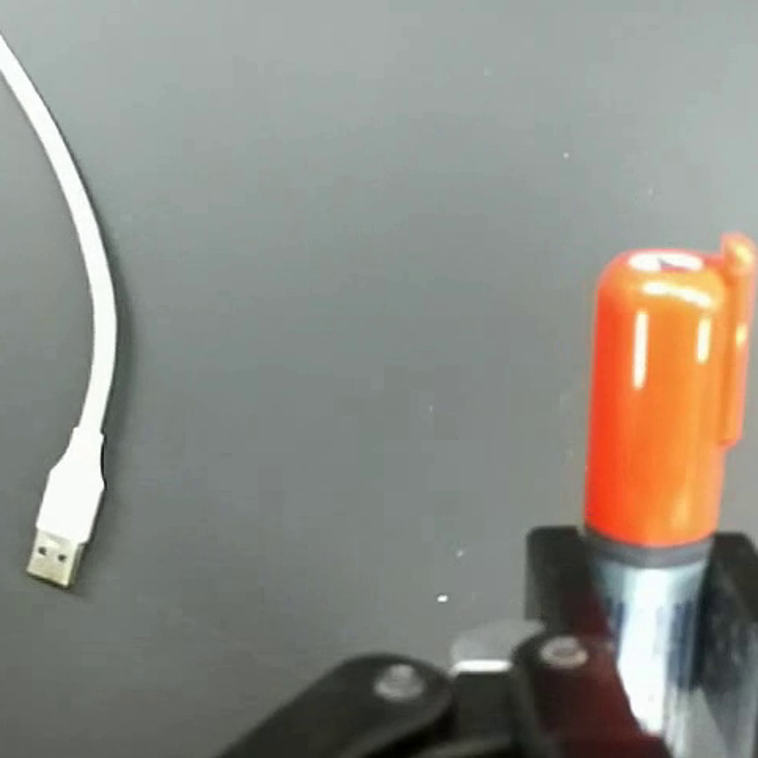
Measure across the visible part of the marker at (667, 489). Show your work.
Real size ≈ 1.8 cm
Opposite edges: (587, 482), (719, 495)
Size in pixels = √((719 - 587)² + (495 - 482)²) = 133 px
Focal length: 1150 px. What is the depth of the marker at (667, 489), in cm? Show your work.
Distance from the camera = focal length × real size / size in pixels = 1150 × 1.8 / 133 = 15.6 cm
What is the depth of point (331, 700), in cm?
11.8
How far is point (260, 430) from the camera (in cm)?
30.8
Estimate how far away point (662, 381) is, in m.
0.14
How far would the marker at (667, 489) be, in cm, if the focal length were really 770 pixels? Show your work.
Distance from the camera = focal length × real size / size in pixels = 770 × 1.8 / 133 = 10.4 cm
